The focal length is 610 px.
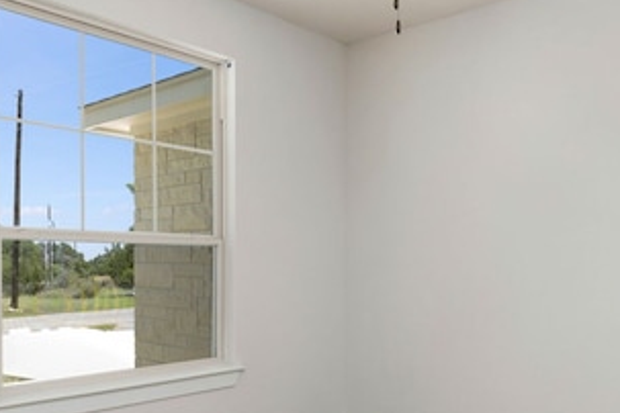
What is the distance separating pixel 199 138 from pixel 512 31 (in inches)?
73.3

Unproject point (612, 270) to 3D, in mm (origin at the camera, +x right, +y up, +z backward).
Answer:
(1511, -317, -2852)

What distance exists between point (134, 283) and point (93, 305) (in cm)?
24

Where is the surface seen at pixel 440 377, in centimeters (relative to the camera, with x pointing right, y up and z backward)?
(80, -104, -360)

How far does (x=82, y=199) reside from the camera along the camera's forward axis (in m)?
3.23

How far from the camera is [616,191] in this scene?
113 inches

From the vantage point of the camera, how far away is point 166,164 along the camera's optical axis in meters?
3.55

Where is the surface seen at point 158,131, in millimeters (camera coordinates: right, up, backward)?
(-783, 388, -3542)

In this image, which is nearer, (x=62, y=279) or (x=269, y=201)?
(x=62, y=279)

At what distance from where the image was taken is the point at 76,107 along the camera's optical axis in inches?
128

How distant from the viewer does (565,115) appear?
310cm

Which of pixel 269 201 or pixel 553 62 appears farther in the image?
pixel 269 201

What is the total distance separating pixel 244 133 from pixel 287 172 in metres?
0.38

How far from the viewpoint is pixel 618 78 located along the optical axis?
291 centimetres

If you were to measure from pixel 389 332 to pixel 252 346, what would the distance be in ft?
2.90

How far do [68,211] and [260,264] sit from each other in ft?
3.55

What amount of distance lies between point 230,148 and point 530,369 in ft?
6.93

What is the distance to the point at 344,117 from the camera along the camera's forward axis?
434 centimetres

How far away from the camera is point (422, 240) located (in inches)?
148

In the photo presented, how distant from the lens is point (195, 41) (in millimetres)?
3568

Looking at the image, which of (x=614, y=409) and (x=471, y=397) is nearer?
(x=614, y=409)
